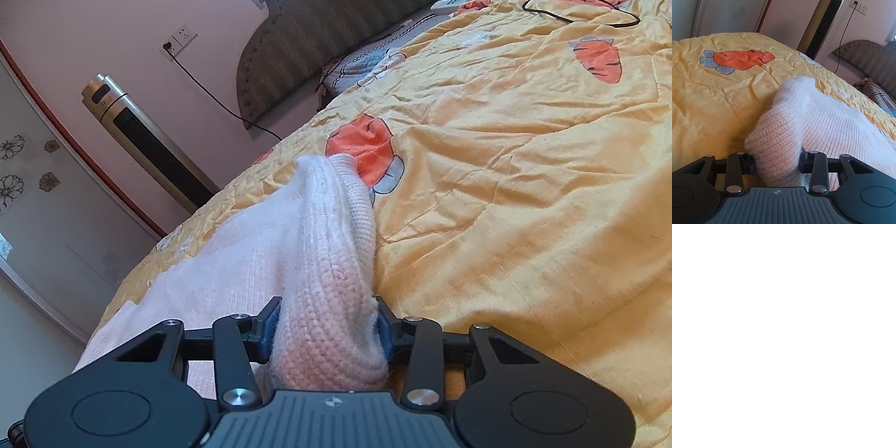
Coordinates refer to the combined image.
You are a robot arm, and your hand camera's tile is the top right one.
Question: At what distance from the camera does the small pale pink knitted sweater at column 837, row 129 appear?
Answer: 7 inches.

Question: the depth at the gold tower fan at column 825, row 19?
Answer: 26 inches.

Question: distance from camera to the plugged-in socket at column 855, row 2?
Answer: 33 inches.

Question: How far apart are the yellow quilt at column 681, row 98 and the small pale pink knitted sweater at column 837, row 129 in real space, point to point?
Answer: 8 inches.

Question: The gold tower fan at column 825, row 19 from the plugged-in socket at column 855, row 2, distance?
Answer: 23 inches.

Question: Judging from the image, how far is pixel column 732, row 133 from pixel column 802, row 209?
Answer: 5 inches.

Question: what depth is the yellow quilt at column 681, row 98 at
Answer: 6 inches.

